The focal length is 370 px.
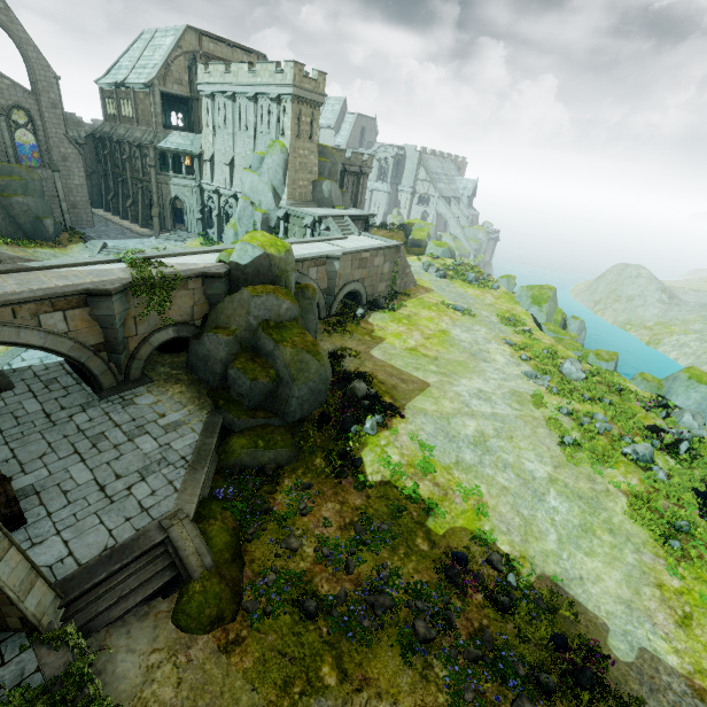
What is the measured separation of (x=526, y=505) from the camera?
1519 cm

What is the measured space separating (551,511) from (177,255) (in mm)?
22015

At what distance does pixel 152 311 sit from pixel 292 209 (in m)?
19.7

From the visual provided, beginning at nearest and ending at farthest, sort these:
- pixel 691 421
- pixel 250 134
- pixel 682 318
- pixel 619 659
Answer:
pixel 619 659 < pixel 691 421 < pixel 250 134 < pixel 682 318

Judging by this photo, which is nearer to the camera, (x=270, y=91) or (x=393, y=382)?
(x=393, y=382)

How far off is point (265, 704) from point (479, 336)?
81.2 ft

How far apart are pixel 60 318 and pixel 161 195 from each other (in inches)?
1293

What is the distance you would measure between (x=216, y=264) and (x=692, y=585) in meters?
24.3

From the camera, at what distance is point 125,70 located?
41.0m

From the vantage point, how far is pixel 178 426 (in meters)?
15.4

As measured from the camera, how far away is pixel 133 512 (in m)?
11.7

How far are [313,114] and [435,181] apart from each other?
141 feet

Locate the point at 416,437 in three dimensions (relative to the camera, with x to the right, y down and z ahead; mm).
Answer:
(2869, 3863, 16929)

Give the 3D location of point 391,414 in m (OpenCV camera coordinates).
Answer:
(1.86, 2.97, 17.86)

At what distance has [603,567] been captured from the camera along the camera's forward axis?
13.6 meters

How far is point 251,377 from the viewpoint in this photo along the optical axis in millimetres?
16053

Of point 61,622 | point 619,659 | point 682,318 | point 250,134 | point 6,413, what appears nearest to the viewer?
point 61,622

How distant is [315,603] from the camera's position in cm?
1089

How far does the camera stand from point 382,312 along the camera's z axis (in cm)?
3007

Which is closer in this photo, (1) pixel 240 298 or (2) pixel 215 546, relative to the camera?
(2) pixel 215 546

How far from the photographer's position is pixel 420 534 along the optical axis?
537 inches

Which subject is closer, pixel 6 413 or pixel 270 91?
pixel 6 413

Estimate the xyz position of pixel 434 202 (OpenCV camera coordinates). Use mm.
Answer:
(15426, -28788, 69973)
